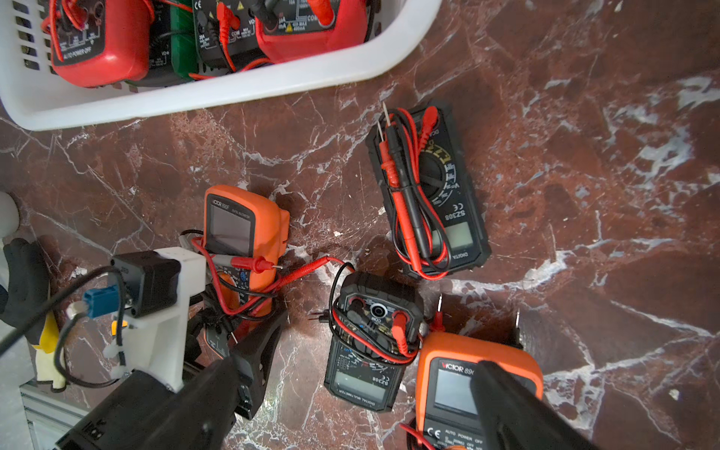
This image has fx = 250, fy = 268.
Question: Along the viewing direction, how far away is the orange multimeter located at (244,230) (cm)?
Answer: 21.2 cm

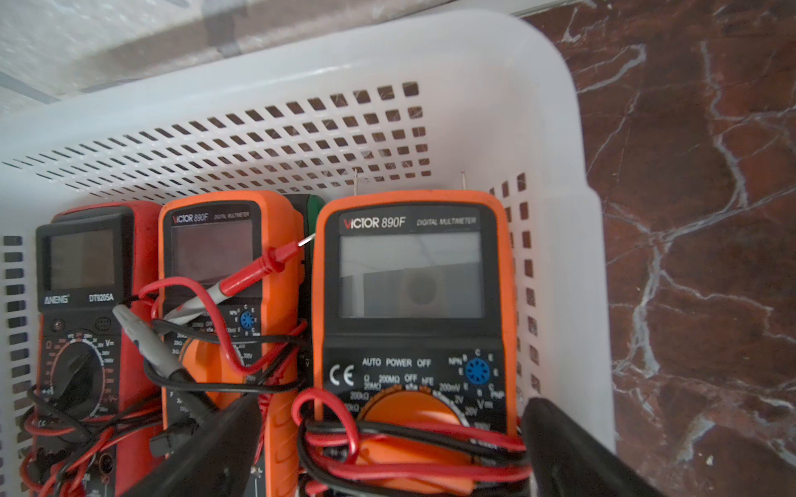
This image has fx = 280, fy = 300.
Question: Along the viewing direction, how far away is the orange multimeter located at (413,274) (cm)?
Answer: 11.0 cm

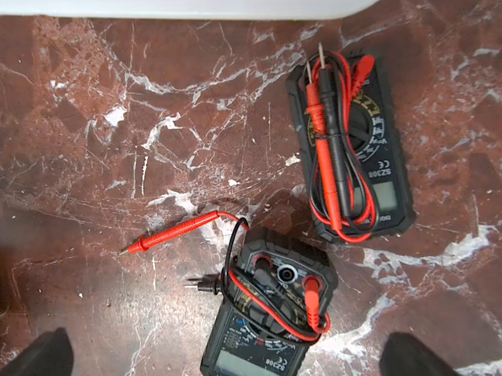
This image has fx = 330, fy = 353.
Question: Along the viewing direction, how far away is the loose red probe located at (176,229) (cm)?
Answer: 27.2 cm

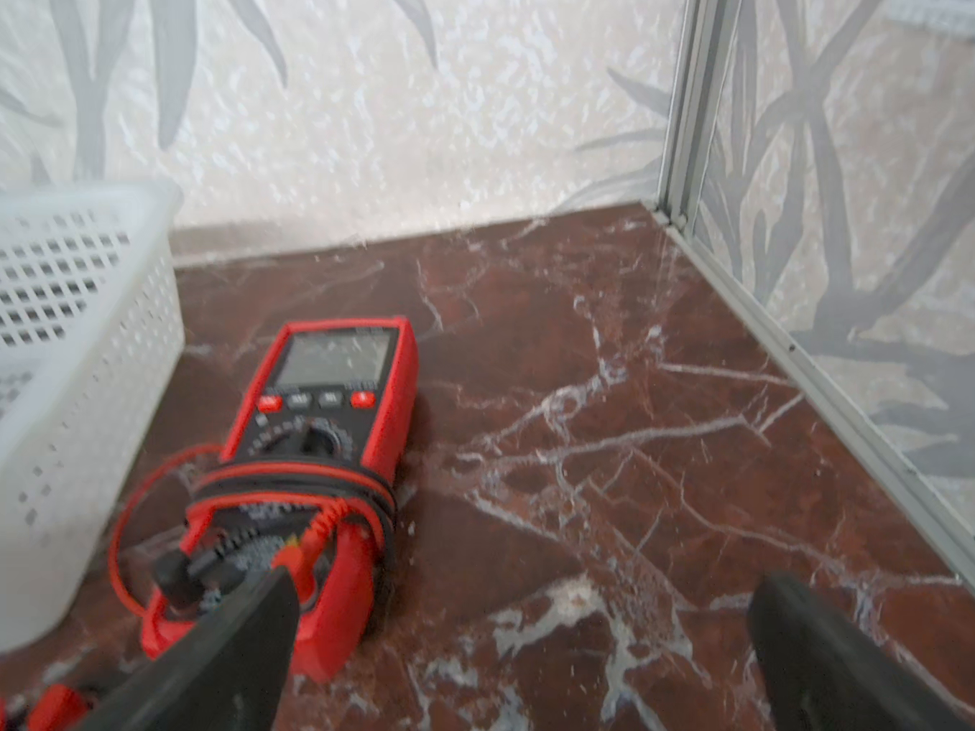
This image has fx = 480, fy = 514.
Question: Along the viewing direction, how far away is the red multimeter located at (309,472) (cm)?
Answer: 20.2 cm

